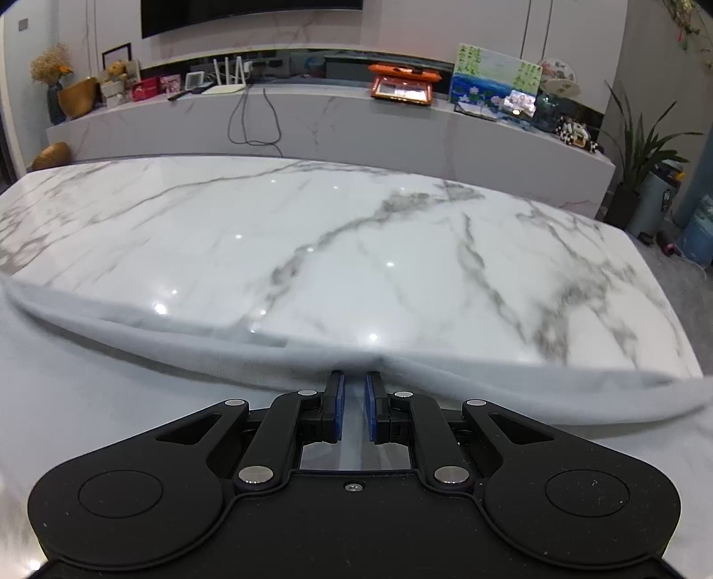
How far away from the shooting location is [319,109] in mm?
1176

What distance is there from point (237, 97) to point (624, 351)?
150.7cm

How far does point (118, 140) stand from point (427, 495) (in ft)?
6.92

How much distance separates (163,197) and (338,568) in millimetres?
375

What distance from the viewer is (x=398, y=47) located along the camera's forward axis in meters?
1.14

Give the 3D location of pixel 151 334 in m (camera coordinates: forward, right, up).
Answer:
(0.180, -0.126, -0.022)

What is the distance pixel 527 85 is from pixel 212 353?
61.01 inches

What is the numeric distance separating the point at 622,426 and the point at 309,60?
165.8cm

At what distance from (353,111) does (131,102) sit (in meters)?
1.33

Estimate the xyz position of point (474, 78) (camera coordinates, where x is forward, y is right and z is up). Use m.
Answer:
(1.122, 0.509, 0.933)

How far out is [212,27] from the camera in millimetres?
1135

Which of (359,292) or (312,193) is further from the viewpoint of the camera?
(312,193)

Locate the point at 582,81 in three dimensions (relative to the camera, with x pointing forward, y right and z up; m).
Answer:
(0.990, 1.020, 0.975)

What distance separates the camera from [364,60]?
3.980 ft

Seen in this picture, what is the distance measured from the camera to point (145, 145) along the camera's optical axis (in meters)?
1.39

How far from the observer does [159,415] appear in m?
0.15

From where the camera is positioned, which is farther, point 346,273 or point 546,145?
point 546,145

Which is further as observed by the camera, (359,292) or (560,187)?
(560,187)

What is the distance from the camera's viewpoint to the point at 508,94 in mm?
1123

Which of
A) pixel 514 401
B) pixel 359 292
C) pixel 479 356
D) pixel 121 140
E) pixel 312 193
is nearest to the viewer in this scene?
pixel 514 401

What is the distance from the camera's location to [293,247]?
0.832 feet

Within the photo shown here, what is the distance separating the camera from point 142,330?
0.593ft

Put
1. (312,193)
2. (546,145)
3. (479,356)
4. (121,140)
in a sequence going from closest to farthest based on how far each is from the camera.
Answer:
1. (479,356)
2. (312,193)
3. (546,145)
4. (121,140)
